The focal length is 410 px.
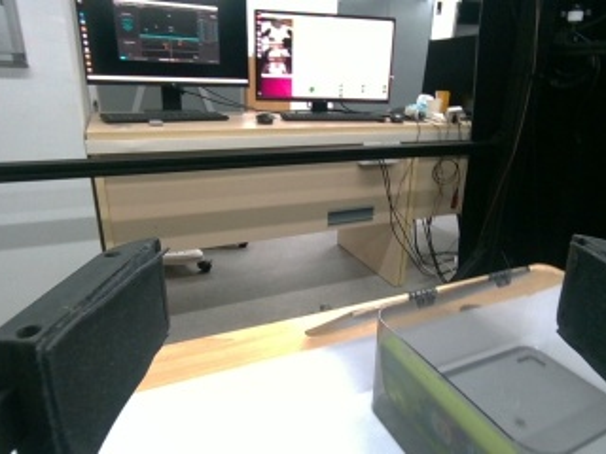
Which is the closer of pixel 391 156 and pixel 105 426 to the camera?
pixel 105 426

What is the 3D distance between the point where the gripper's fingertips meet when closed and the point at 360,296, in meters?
1.740

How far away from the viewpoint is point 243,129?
137.7cm

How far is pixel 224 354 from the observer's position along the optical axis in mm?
477

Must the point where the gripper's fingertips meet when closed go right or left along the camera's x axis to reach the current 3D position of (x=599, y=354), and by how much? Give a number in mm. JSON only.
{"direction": "right", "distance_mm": 48}

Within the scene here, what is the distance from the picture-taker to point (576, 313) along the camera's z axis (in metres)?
0.088

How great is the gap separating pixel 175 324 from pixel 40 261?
0.527m

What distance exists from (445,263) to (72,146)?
65.46 inches

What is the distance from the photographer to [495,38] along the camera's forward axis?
4.207 ft

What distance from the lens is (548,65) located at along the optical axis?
132.1 cm

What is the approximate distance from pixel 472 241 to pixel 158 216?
1166 mm

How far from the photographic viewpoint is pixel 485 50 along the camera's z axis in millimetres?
1292

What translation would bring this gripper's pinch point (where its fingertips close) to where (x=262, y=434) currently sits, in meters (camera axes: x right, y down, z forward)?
(-0.049, 0.169, 0.237)

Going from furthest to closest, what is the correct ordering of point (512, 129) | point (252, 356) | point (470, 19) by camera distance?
point (470, 19)
point (512, 129)
point (252, 356)

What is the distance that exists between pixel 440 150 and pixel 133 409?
1.202 meters

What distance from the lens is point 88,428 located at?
0.066 m

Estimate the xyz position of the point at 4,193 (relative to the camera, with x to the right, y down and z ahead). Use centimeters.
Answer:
(-83.0, -9.2, 117.0)

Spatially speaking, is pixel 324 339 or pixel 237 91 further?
pixel 237 91

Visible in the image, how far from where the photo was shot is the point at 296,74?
1738mm

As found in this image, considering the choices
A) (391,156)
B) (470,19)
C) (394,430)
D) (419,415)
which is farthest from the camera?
(470,19)

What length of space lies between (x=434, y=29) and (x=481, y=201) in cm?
420.2

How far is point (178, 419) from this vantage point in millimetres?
365

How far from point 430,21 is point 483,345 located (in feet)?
17.187

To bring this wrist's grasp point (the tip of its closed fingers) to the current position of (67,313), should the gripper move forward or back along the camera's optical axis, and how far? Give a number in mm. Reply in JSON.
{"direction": "back", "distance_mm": 49}

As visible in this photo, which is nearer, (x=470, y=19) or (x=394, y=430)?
(x=394, y=430)

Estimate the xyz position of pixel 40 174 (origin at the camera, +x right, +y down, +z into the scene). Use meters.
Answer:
(-0.582, -0.116, 0.932)

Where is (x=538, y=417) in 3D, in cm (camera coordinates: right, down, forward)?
(21.5, 17.3, 36.3)
